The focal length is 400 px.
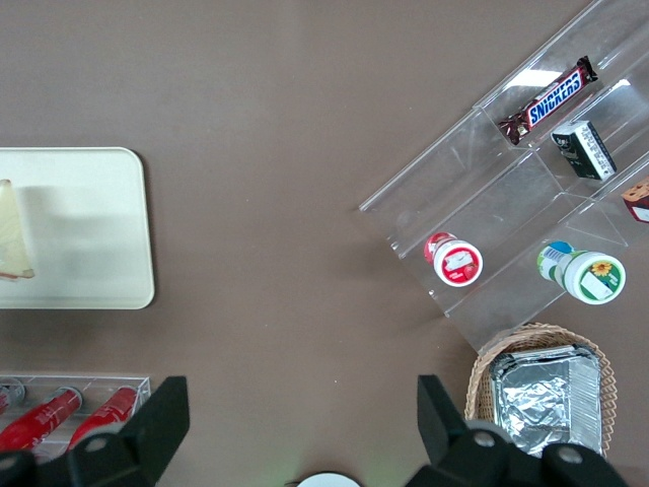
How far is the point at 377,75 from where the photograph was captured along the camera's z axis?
57.3cm

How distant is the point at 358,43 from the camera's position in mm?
565

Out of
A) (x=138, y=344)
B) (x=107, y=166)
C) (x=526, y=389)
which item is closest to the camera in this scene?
(x=526, y=389)

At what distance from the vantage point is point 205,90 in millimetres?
587

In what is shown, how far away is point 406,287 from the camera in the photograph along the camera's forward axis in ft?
2.084

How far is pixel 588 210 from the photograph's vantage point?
572 mm

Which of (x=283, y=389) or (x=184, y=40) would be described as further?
(x=283, y=389)

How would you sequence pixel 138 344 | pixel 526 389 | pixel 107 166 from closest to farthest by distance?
pixel 526 389, pixel 107 166, pixel 138 344

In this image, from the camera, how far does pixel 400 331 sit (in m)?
0.651

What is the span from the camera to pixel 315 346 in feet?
2.173

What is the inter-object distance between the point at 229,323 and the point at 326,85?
40.1cm

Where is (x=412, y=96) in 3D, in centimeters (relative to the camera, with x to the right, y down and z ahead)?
(11.7, -20.6, 57.8)

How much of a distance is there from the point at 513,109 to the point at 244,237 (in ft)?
1.431

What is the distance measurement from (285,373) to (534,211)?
47.1 centimetres

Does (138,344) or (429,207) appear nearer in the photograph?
(429,207)

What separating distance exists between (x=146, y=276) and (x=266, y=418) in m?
0.313

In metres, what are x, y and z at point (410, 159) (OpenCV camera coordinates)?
(0.118, -0.120, 0.595)

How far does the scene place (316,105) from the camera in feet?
1.919

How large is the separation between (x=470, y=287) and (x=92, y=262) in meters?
0.588

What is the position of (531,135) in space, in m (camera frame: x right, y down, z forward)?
(0.285, -0.149, 0.573)

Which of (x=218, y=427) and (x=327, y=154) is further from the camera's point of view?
(x=218, y=427)

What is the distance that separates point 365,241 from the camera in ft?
2.046

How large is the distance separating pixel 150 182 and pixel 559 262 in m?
0.559
